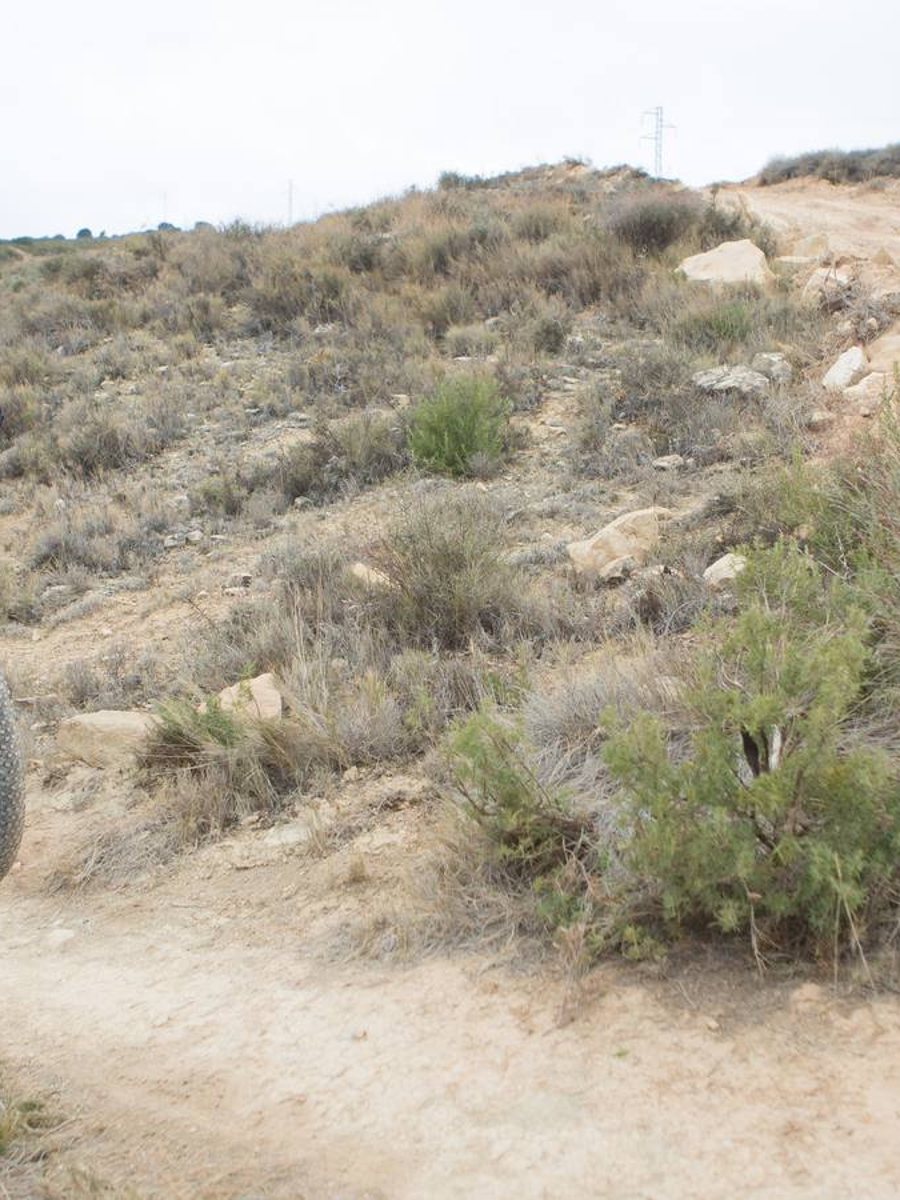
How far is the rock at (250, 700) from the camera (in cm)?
479.3
